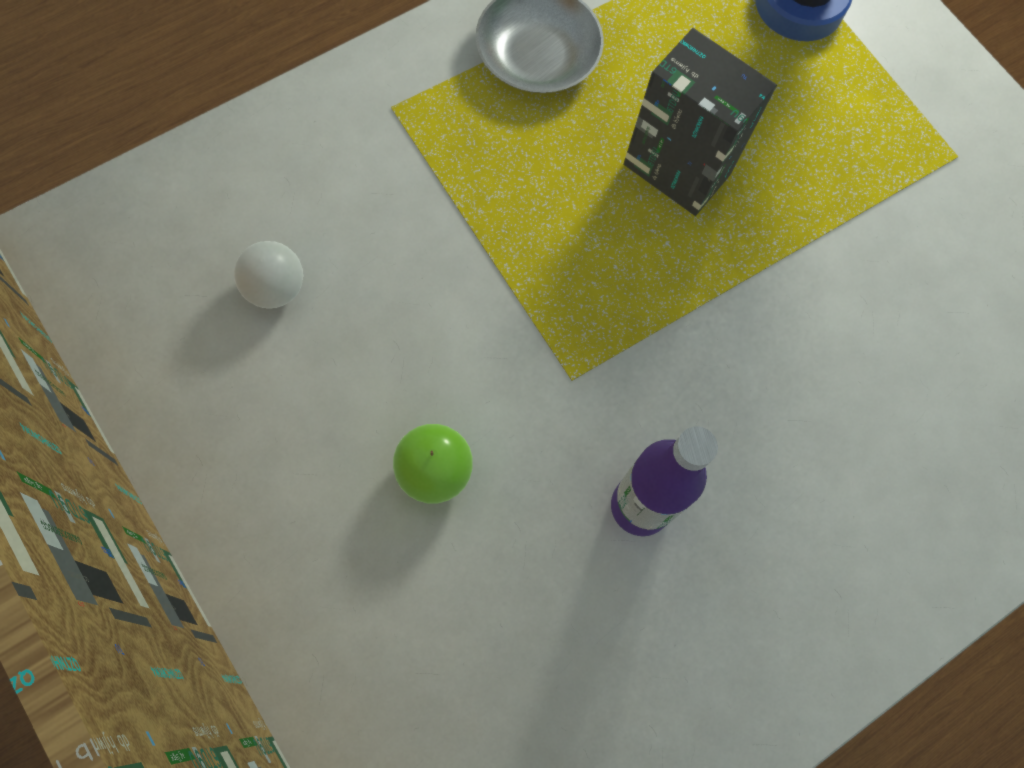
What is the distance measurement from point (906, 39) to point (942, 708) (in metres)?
1.218

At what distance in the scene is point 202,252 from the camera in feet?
3.243

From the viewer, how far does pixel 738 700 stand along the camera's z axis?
0.877 m

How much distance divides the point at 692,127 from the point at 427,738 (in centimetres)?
61.9

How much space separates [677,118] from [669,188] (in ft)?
0.369

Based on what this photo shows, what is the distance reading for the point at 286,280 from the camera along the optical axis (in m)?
0.926

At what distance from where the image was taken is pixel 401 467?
2.856ft

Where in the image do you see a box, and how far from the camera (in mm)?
(696,120), 903 mm

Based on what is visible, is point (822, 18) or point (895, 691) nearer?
point (895, 691)

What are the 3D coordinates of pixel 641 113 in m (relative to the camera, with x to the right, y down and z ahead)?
(0.129, -0.270, 0.951)

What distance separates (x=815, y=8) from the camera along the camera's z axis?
1084 millimetres

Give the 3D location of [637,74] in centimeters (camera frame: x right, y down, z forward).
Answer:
(14.3, -35.2, 108.4)

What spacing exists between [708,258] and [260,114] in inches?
20.15

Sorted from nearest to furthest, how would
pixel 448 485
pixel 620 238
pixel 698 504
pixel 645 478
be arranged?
pixel 645 478 < pixel 448 485 < pixel 698 504 < pixel 620 238

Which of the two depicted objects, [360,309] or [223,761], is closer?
[223,761]

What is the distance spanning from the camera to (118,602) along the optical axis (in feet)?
2.059

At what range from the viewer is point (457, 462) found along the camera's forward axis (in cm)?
86.9

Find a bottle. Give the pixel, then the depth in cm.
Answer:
(663,482), 76.6 cm

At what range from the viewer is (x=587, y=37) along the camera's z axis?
3.538 ft
